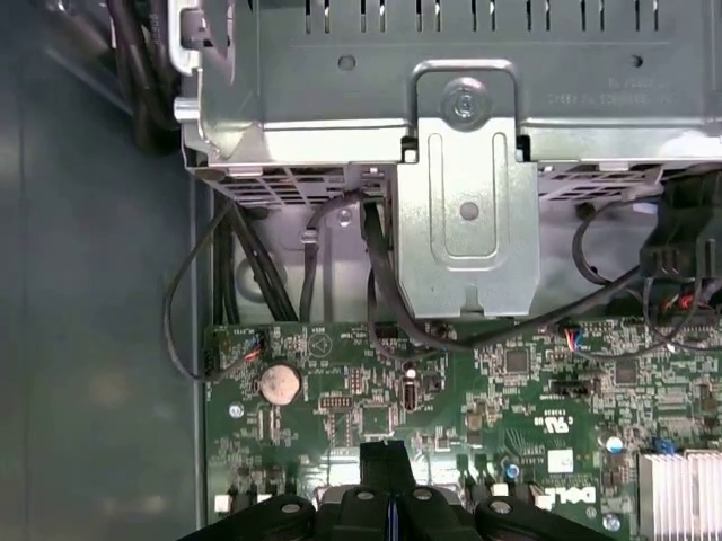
[request] How far is the spot at pixel (x=291, y=486) from where the picture was taken?
(A) 231 mm (B) 417 mm
[reply] A
[request] farther from camera: the spot at pixel (x=558, y=82) than the spot at pixel (x=147, y=273)?
(A) No (B) Yes
[reply] A
[request] How much distance separates the camera from the spot at pixel (x=237, y=140)?
(A) 216 mm (B) 66 mm (C) 119 mm
[reply] C
[request] How far is the spot at pixel (x=323, y=41) from me, looking through this camera?
(A) 103 mm (B) 152 mm
[reply] B
[request] Find the distance between the spot at pixel (x=35, y=153) and the camera.
(A) 240 mm (B) 120 mm (C) 478 mm (D) 60 mm
[reply] B
